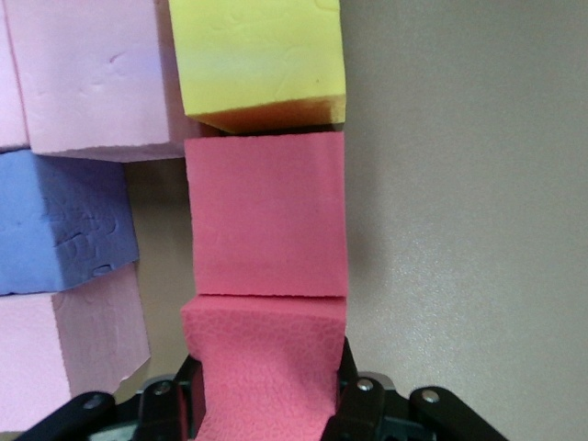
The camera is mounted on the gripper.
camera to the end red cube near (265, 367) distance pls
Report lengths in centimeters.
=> 13 centimeters
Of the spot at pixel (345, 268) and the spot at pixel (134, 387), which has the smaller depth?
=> the spot at pixel (345, 268)
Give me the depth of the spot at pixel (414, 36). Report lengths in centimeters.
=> 17 centimeters
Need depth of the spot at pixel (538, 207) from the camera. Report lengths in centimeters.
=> 17 centimeters
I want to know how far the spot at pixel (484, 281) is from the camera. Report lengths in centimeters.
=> 18 centimeters
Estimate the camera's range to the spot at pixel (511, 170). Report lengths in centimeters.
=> 17 centimeters
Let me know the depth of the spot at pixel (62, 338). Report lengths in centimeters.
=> 15 centimeters
